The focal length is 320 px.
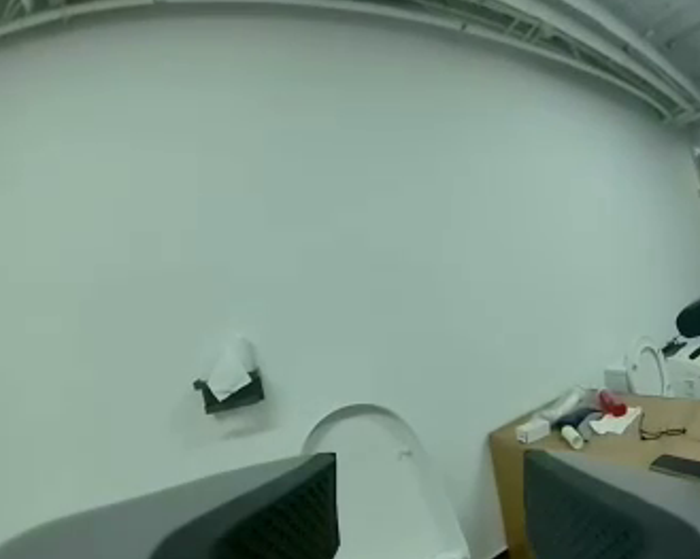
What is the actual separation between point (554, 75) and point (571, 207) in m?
0.992

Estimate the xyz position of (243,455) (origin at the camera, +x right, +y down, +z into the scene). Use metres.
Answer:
(-0.339, 0.519, 0.905)

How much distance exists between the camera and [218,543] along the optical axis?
2.03 inches

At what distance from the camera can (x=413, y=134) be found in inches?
48.67

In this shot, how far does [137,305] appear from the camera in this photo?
916mm

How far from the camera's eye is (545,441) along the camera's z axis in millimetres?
881

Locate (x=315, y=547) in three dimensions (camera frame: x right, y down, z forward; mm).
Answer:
(-14, 77, 79)

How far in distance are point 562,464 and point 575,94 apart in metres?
2.499

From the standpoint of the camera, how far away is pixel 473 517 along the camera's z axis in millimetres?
1011

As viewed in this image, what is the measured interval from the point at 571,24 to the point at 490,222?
4.430ft

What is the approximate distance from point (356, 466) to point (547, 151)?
1709mm

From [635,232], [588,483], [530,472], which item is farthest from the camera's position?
[635,232]

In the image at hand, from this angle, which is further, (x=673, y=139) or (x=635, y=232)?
(x=673, y=139)

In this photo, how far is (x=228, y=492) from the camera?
0.228ft

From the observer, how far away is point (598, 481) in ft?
0.167

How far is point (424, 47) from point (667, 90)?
2277 millimetres

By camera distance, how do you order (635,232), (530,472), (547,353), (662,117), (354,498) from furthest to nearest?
(662,117) > (635,232) > (547,353) > (354,498) > (530,472)

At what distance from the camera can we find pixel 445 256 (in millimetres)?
1170

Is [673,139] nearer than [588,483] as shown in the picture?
No

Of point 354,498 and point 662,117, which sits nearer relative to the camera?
point 354,498

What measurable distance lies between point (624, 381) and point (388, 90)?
1664 millimetres

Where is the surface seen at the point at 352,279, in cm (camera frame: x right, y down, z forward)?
(0.6, 0.0, 107.3)

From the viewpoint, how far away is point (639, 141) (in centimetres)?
184.8
